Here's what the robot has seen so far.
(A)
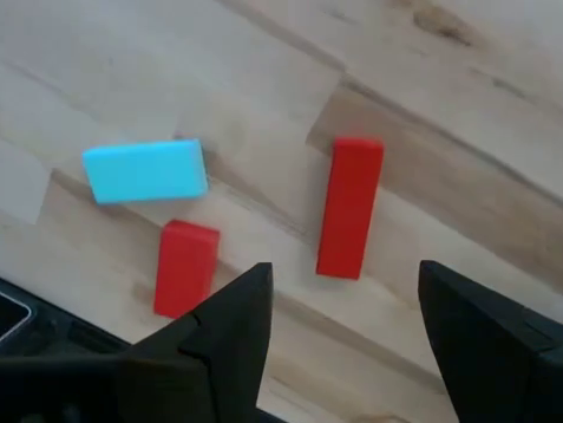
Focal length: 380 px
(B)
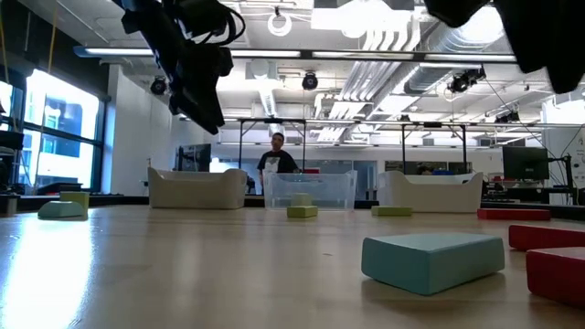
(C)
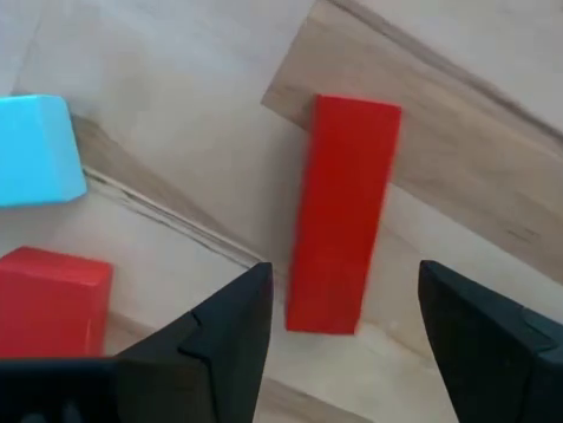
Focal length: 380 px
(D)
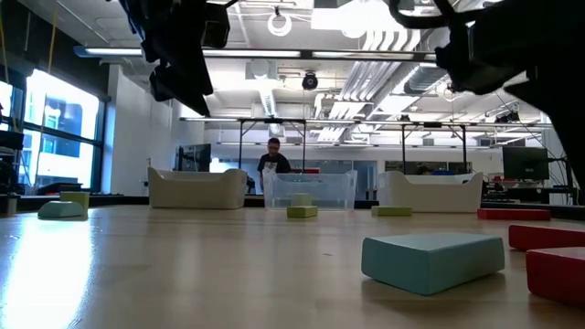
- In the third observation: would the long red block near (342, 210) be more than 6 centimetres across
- Nope.
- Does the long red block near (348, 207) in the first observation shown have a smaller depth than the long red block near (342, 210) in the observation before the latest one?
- Nope.
